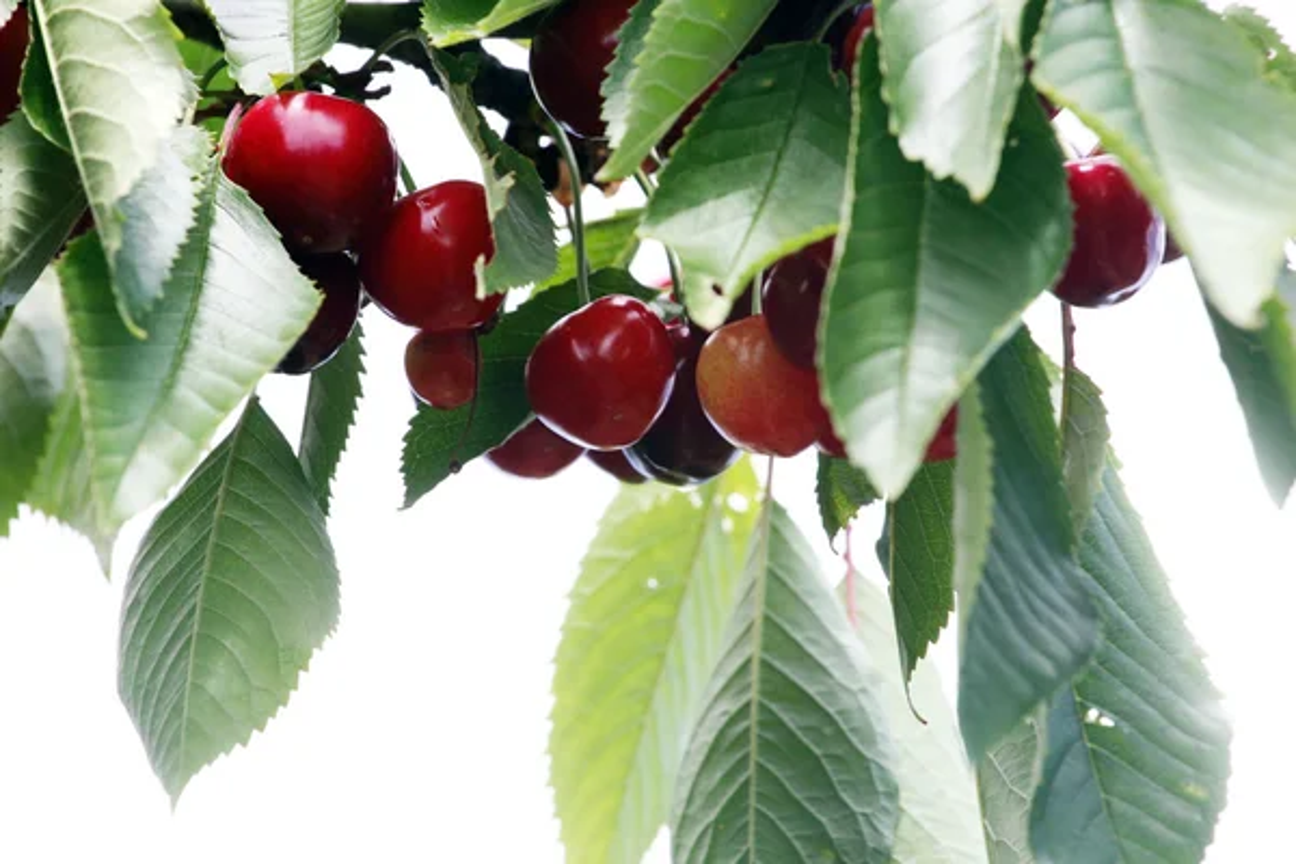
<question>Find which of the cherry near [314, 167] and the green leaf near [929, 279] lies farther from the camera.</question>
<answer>The cherry</answer>
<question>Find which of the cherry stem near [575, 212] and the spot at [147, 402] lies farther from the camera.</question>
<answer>The cherry stem near [575, 212]</answer>
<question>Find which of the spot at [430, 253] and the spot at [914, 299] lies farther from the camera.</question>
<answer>The spot at [430, 253]</answer>
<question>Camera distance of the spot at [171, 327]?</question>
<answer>33.2 cm</answer>
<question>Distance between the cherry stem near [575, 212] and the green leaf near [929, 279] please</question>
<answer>11.8 cm</answer>
